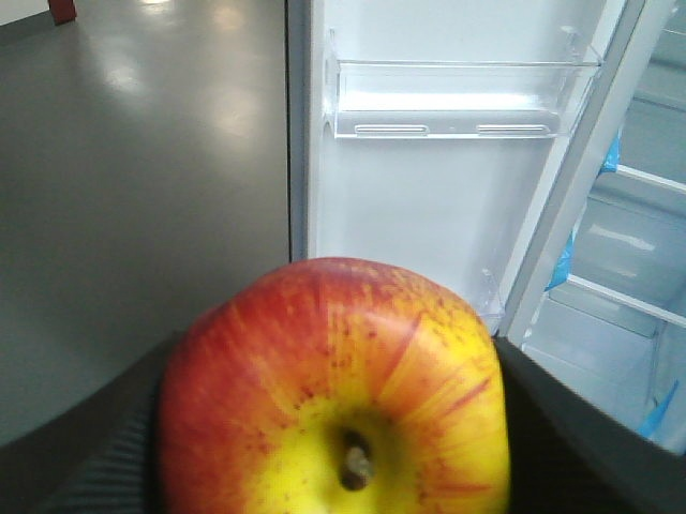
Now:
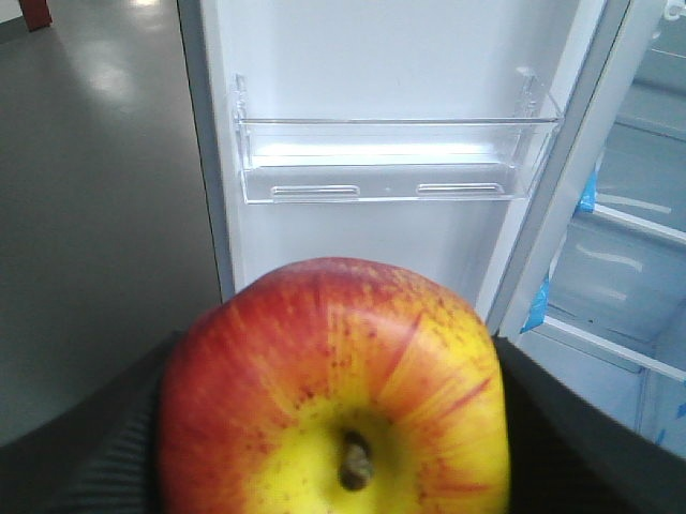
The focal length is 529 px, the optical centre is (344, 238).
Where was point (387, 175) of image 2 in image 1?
[450, 118]
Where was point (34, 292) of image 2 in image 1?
[73, 267]
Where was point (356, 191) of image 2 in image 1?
[425, 129]
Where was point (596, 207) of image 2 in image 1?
[619, 167]
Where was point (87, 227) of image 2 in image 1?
[120, 208]
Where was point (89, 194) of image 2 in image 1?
[120, 178]
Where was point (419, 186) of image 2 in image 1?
[478, 127]
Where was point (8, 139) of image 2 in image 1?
[39, 126]
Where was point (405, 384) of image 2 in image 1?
moved
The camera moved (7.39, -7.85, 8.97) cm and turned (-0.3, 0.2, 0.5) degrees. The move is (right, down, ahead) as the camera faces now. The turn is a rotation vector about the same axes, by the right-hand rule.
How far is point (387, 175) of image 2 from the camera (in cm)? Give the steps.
Match in image 1: (450, 118)
Lens distortion: small
Corrected for the turn = (450, 118) rotated by (0.3, -0.2, -0.5) degrees = (447, 114)
Parallax in y = 114 − 175 = -61 px
Pixels from centre = 114 − 238 = -124 px
Depth = (focal length × move down − pixels from centre × move ahead) / parallax = (529 × (-7.85) − (-124) × 8.97) / (-61) = (-4152.65 − (-1112.28)) / (-61) = -3040.37 / (-61) = 49.8 cm
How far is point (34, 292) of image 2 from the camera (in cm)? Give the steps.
Match in image 1: (73, 267)
Lens distortion: small
Corrected for the turn = (73, 267) rotated by (0.3, -0.2, -0.5) degrees = (71, 267)
Parallax in x = 71 − 34 = 37 px
Pixels from centre = 71 − 344 = -273 px
Depth = (focal length × move right − pixels from centre × move ahead) / parallax = (529 × 7.39 − (-273) × 8.97) / 37 = (3909.31 − (-2448.81)) / 37 = 6358.12 / 37 = 171.8 cm
